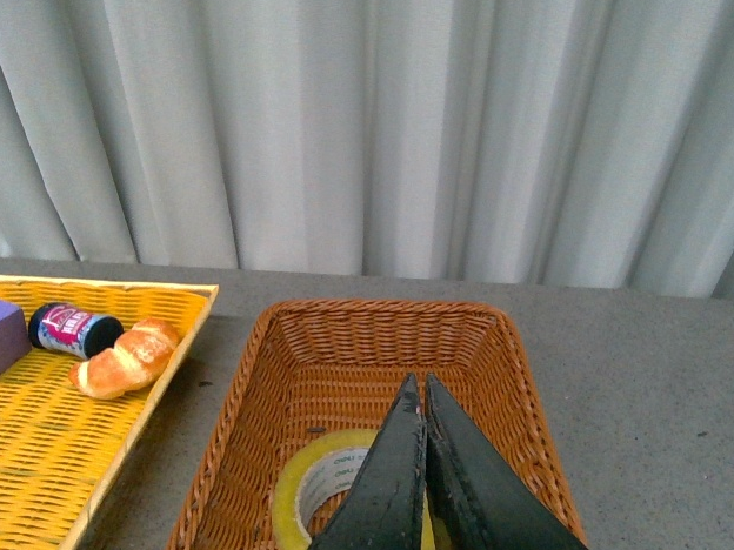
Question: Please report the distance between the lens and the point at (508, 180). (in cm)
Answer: 57.1cm

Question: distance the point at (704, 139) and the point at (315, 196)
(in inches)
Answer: 18.3in

